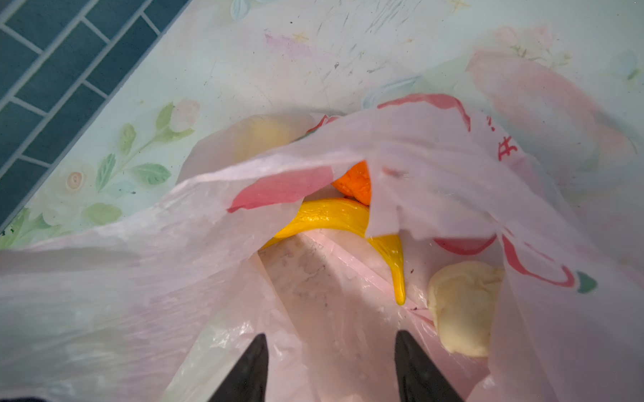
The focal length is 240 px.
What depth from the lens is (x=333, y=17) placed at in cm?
32.3

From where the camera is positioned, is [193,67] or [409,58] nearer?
[409,58]

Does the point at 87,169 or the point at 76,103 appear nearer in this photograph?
the point at 87,169

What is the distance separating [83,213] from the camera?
1.012ft

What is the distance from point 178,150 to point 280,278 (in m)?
0.20

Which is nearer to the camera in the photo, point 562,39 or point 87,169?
point 562,39

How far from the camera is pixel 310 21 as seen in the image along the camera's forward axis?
1.075ft

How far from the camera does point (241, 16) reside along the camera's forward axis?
348 millimetres

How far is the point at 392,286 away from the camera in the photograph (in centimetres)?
23.0

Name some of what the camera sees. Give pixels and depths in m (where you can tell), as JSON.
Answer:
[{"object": "orange fruit", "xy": [354, 182]}, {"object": "banana", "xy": [333, 216], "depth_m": 0.226}, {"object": "plastic bag", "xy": [128, 279]}]

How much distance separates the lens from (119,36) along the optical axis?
35.2 centimetres

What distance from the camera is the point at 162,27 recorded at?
1.268 feet

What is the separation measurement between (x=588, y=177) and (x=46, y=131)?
0.66 meters

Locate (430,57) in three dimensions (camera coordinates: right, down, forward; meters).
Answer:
(0.129, -0.159, 0.288)

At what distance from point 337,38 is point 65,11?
0.32m

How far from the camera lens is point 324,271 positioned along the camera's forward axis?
0.800 feet

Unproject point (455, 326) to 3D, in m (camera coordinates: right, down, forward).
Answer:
(0.097, 0.085, 0.171)

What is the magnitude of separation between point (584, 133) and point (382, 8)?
264mm
